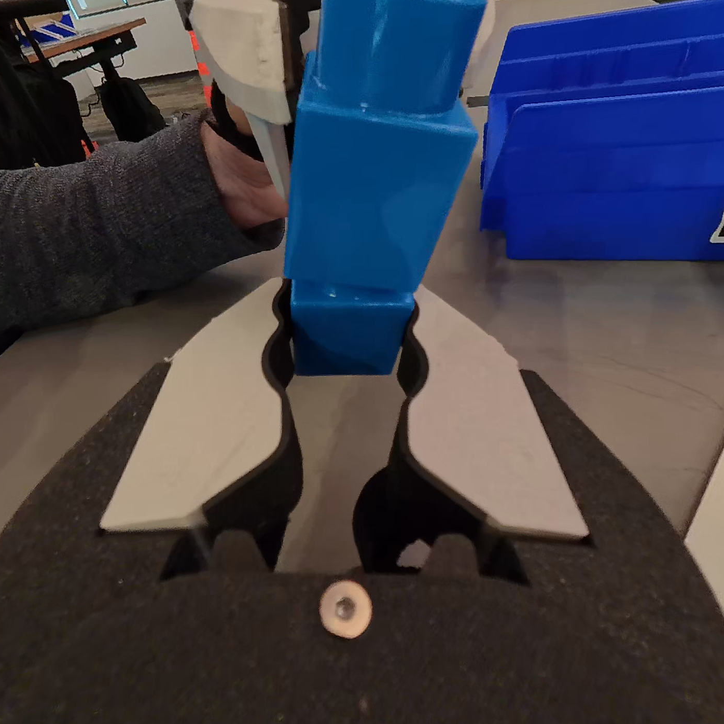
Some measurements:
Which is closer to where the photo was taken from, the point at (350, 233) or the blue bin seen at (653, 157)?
the point at (350, 233)
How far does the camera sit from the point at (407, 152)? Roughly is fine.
74 millimeters
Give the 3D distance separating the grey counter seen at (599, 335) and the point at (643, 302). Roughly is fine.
40 millimeters
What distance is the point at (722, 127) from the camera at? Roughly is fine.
195 millimeters
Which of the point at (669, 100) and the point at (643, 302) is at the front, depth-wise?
the point at (669, 100)
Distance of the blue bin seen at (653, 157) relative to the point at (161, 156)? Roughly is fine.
280 millimeters
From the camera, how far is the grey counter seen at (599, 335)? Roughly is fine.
233 millimeters
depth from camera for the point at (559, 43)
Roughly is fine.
334 millimeters
